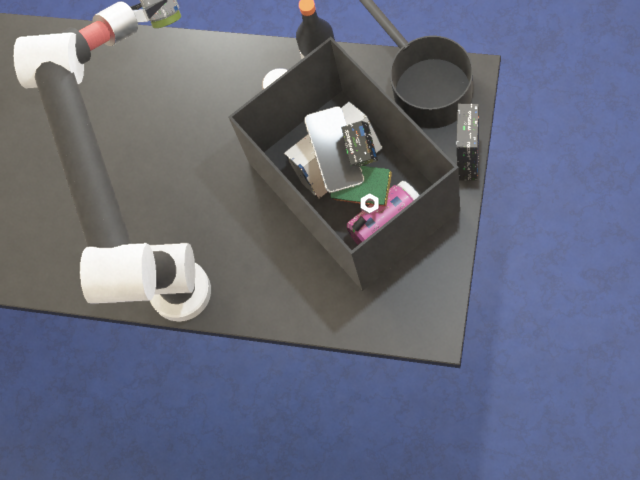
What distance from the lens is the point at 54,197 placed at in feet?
8.426

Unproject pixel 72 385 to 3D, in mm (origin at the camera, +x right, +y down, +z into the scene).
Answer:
(-703, 413, 3398)

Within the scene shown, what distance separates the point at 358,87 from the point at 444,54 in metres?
0.227

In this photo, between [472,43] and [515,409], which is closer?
[515,409]

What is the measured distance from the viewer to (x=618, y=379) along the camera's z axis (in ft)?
10.527

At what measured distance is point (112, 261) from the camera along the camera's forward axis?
196.7cm

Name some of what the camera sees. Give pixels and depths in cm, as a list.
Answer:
- jar (163,13): 237.6 cm
- phone (332,150): 234.4 cm

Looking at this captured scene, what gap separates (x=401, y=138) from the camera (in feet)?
7.948

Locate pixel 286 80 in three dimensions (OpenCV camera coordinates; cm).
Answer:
(-6.6, -31.6, 237.0)

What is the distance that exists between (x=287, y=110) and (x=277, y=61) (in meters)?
0.194

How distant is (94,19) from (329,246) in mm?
637

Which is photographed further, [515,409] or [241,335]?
[515,409]

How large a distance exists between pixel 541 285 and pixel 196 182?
3.953 ft

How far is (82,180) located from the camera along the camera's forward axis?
2066 mm

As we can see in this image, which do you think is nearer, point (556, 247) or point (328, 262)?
point (328, 262)

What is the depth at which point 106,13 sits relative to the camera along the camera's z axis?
2.304m

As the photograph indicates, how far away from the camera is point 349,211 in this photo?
8.095 ft

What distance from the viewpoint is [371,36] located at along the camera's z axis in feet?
12.032
